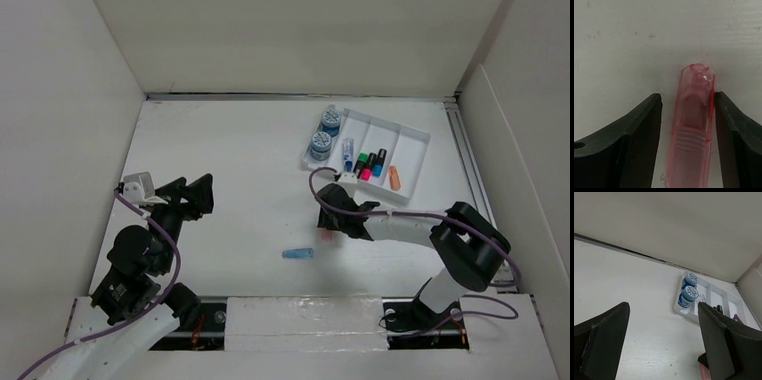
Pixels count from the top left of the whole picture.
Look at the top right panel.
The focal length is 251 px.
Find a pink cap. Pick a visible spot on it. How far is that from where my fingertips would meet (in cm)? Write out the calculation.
Where the fingertips would meet: at (687, 98), depth ~ 14.9 cm
Pink cap: at (690, 140), depth ~ 15.0 cm
Forward = object depth - fingertip depth = 15.0 - 14.9 = 0.1 cm
Right of the fingertips ~ 0.1 cm
Down from the fingertips ~ 2.5 cm
Total distance = sqrt(forward**2 + right**2 + down**2) = sqrt(0.1**2 + 0.1**2 + 2.5**2) = 2.5 cm
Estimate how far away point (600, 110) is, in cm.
16.8
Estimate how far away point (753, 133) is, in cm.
8.5
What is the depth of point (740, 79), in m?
0.14
